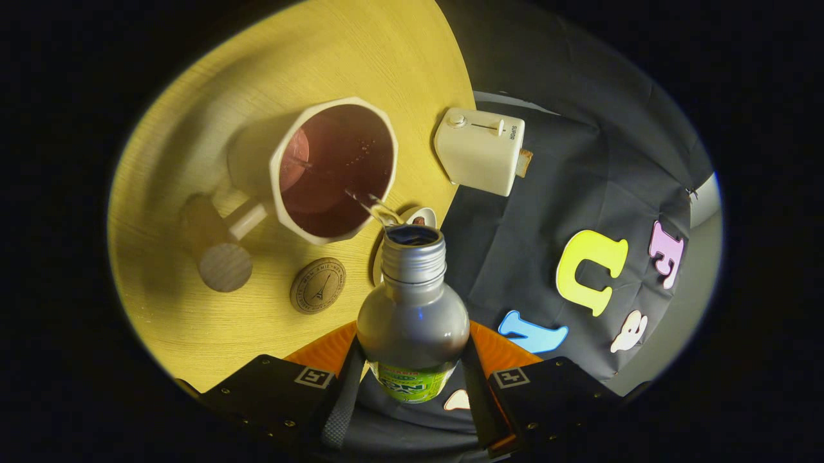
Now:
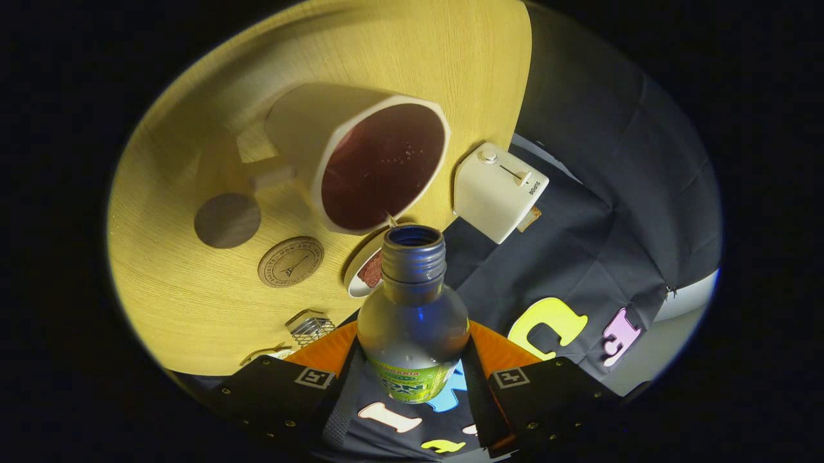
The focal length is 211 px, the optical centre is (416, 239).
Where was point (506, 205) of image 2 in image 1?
[495, 158]
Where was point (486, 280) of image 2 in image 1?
[513, 235]
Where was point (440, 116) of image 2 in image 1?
[367, 106]
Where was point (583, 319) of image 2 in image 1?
[623, 243]
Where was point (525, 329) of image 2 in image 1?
[571, 270]
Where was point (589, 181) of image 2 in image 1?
[565, 109]
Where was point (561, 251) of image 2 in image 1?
[571, 185]
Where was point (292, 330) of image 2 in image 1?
hidden
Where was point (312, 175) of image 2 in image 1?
[274, 205]
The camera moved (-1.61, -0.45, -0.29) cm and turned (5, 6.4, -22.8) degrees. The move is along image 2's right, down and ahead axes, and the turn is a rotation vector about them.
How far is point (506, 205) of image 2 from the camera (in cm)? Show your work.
In image 1: (495, 158)
Lens distortion: too large to triangulate
Depth ≈ 36.5 cm
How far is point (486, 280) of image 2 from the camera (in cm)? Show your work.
In image 1: (513, 235)
Lens distortion: small
With the camera's turn undone = (513, 235) rotated by (-5, -6.4, 22.8) degrees = (478, 285)
Disparity in x = 478 - 486 = -8 px, too small to triangulate
Depth ≈ 66.0 cm
